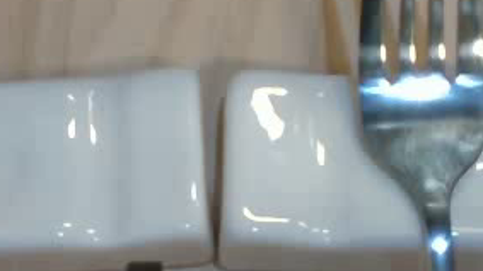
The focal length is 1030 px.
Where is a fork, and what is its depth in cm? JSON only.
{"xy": [427, 113], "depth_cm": 21.7}
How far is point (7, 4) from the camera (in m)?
0.258
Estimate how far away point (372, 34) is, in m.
0.221
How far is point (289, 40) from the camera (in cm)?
25.1
